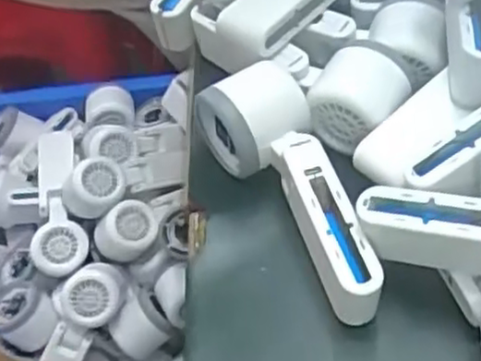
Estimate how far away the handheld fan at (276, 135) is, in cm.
40.8
